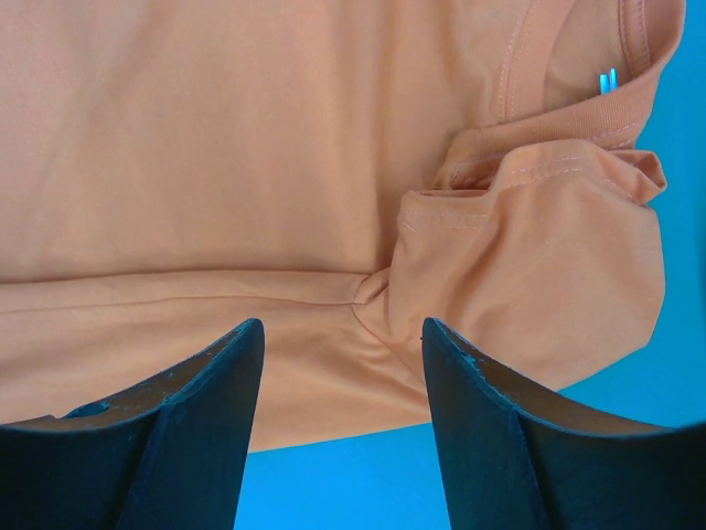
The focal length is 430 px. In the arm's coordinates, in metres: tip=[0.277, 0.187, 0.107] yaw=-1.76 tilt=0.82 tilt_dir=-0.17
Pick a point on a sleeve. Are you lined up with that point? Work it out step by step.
Sleeve: at (539, 276)
Going straight down, the gripper lands at: (347, 296)
Gap right in the picture ≈ 0.094 m
Gap up in the picture ≈ 0.013 m
Picture right, in the arm's axes = (cos(yaw), sin(yaw)) = (cos(-1.76), sin(-1.76)) = (-0.188, -0.982)
Picture up, in the arm's axes = (-sin(yaw), cos(yaw)) = (0.982, -0.188)
Move = gap right · picture right + gap up · picture up = 0.094 · (-0.188, -0.982) + 0.013 · (0.982, -0.188) = (-0.005, -0.095) m
Goal = tip + move = (0.277, 0.187) + (-0.005, -0.095) = (0.272, 0.092) m
Length of the move = √((-0.005)² + (-0.095)²) = 0.095 m
Lined up (within 0.02 m)? 0.095 ≥ 0.02, so no
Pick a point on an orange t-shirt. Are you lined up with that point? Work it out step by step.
Orange t-shirt: at (222, 166)
Going straight down, the gripper lands at: (347, 296)
Gap right in the picture ≈ -0.067 m
Gap up in the picture ≈ 0.070 m
Picture right, in the arm's axes = (cos(yaw), sin(yaw)) = (cos(-1.76), sin(-1.76)) = (-0.188, -0.982)
Picture up, in the arm's axes = (-sin(yaw), cos(yaw)) = (0.982, -0.188)
Move = gap right · picture right + gap up · picture up = -0.067 · (-0.188, -0.982) + 0.070 · (0.982, -0.188) = (0.081, 0.053) m
Goal = tip + move = (0.277, 0.187) + (0.081, 0.053) = (0.358, 0.240) m
Length of the move = √(0.081² + 0.053²) = 0.097 m
Lined up (within 0.02 m)? 0.097 ≥ 0.02, so no
